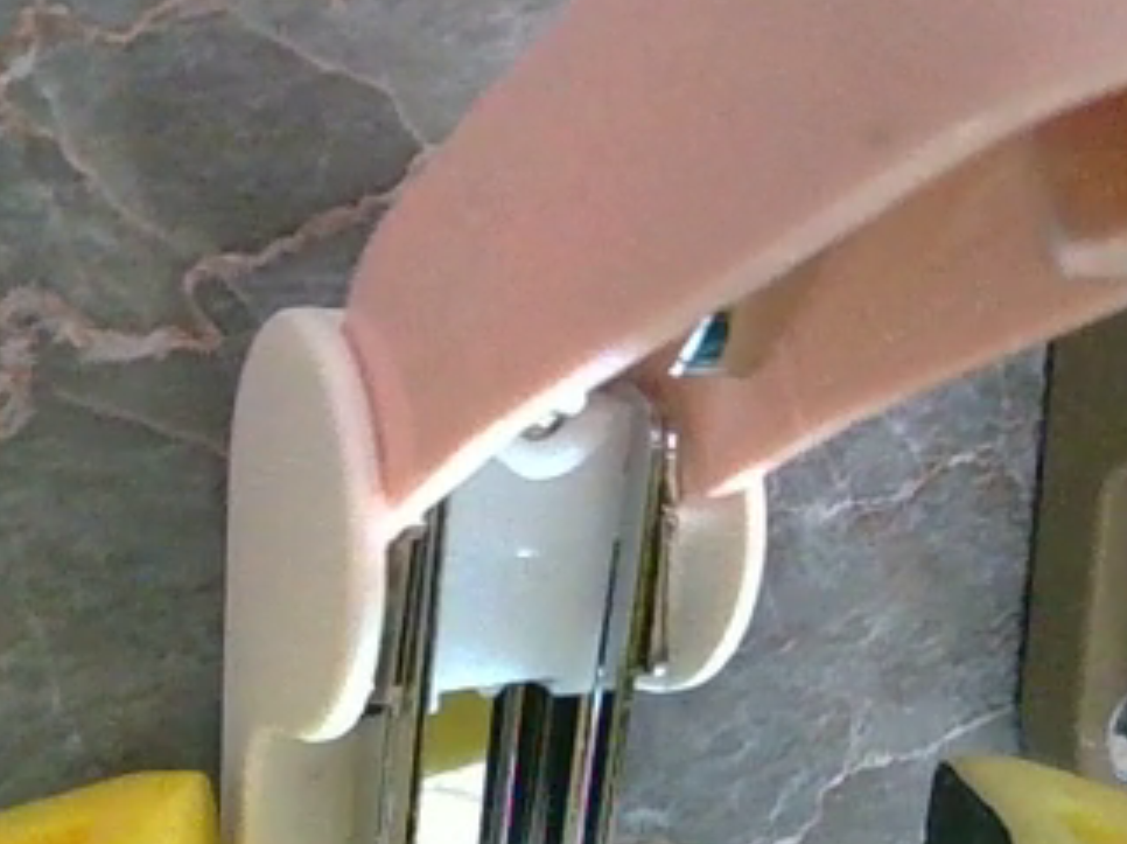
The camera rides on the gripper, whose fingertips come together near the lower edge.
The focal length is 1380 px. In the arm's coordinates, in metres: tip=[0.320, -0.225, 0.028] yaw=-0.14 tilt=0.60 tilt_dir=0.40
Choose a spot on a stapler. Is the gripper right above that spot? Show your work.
Stapler: pixel (957, 8)
Where the gripper would land: (571, 835)
Offset right in the picture ≈ -0.015 m (as if seen from straight overhead; perspective puts the point's pixel right of the landing spot)
Offset up in the picture ≈ 0.051 m
Picture right, in the arm's axes = (cos(yaw), sin(yaw)) = (cos(-0.14), sin(-0.14)) = (0.990, -0.140)
Picture up, in the arm's axes = (-sin(yaw), cos(yaw)) = (0.140, 0.990)
Move = offset right · picture right + offset up · picture up = -0.015 · (0.990, -0.140) + 0.051 · (0.140, 0.990) = (-0.008, 0.053) m
Goal = tip + move = (0.320, -0.225) + (-0.008, 0.053) = (0.312, -0.172) m
Distance to move = √((-0.008)² + 0.053²) = 0.054 m
Lined up (within 0.02 m)? 0.054 ≥ 0.02, so no
